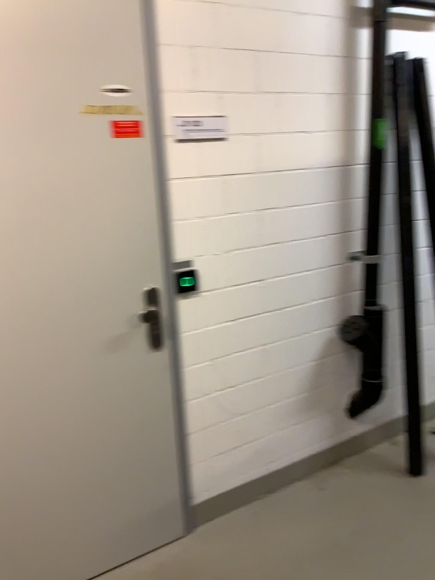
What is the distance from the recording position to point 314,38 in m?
1.93

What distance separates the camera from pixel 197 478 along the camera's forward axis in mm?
2061

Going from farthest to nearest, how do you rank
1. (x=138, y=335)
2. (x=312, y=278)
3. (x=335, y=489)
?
(x=335, y=489), (x=312, y=278), (x=138, y=335)

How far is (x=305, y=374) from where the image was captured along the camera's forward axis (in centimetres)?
226

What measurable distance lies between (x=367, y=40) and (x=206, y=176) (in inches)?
36.8

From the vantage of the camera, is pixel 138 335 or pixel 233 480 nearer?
pixel 138 335

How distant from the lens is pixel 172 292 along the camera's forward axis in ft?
5.99

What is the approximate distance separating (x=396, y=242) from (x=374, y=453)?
1.13 metres

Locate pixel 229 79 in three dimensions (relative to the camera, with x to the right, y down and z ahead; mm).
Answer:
(45, -751, 1780)

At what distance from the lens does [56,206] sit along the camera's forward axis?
1553 mm

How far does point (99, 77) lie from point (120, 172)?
0.98ft

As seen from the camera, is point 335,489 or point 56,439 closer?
point 56,439

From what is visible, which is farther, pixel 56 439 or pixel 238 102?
pixel 238 102

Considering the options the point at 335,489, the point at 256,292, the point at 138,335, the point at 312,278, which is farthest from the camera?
the point at 335,489

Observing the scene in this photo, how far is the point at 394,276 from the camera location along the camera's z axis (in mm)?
2217

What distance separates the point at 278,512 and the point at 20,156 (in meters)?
1.80

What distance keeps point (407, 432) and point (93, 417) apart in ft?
4.88

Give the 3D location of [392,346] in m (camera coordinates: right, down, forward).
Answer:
(0.84, 0.30, 2.33)

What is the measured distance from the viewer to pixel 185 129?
1.73 metres

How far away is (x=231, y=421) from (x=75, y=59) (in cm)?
151

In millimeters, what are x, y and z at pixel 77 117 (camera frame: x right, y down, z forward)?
(-441, -524, 1532)

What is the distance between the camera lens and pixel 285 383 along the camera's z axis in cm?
221

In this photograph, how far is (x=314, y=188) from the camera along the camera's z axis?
2070 millimetres
